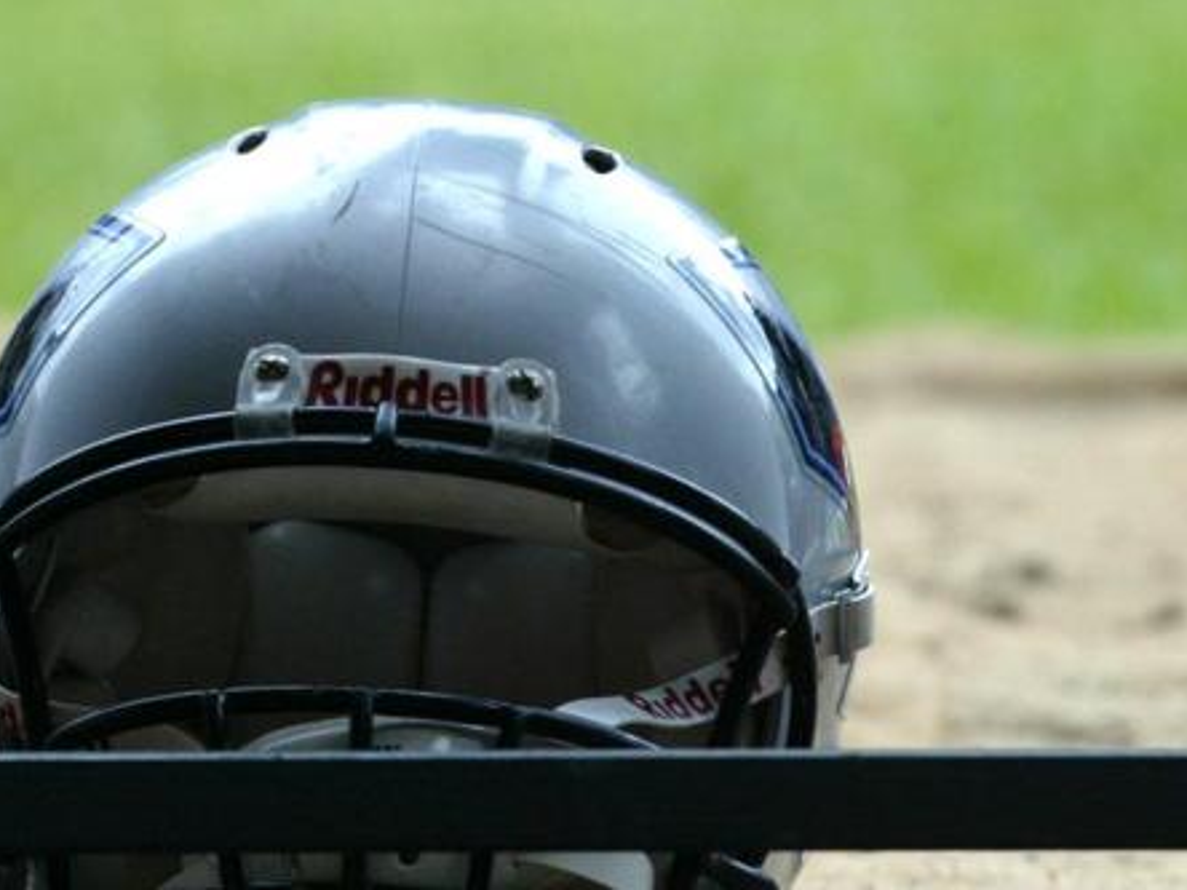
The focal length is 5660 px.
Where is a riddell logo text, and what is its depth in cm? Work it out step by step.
Location: (402, 388)
Edges: (311, 383), (487, 396)
Apparent size = √((487 - 311)² + (396 - 383)²) = 176 px
Physical size ≈ 4.8 cm
Depth = focal length × physical size / apparent size = 5660 × 4.8 / 176 = 154.4 cm
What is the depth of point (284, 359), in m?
1.530
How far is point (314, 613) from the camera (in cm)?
153.5
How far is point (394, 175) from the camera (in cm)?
160.7
